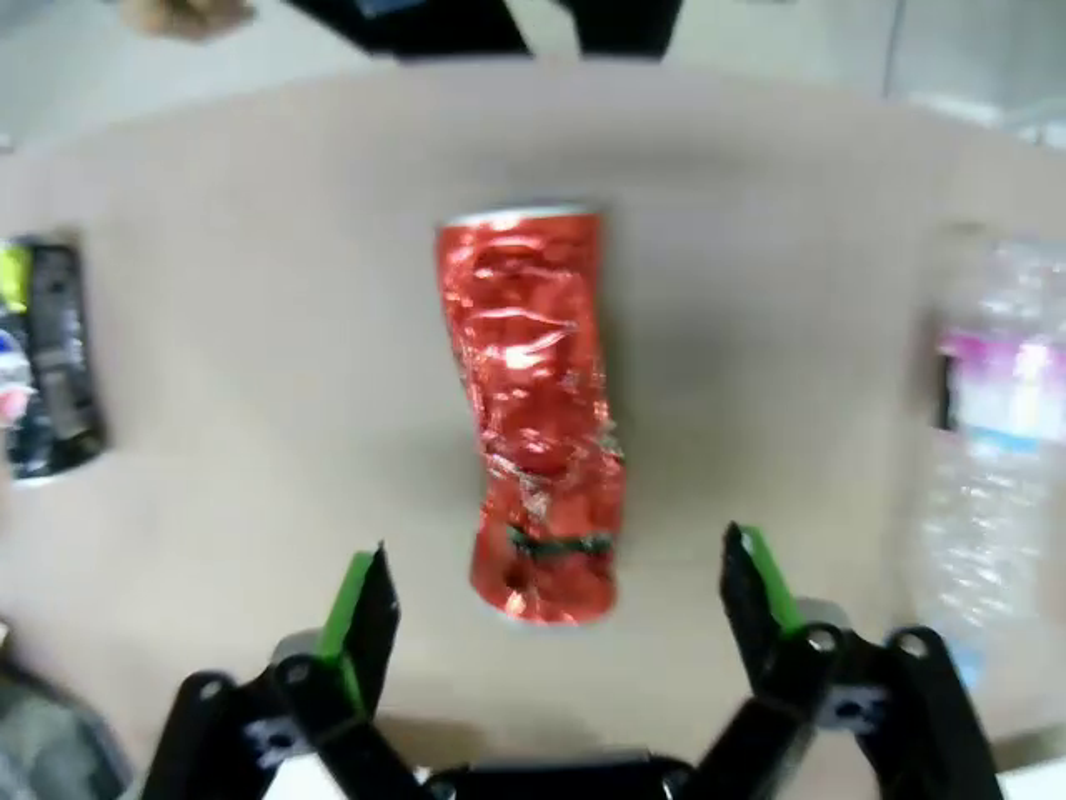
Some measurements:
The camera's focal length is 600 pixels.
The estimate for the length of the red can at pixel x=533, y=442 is 11.0 centimetres.
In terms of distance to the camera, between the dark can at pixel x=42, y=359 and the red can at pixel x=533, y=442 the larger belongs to the dark can.
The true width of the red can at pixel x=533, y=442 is 3.6 centimetres.
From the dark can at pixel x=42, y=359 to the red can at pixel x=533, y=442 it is 21.5 centimetres.
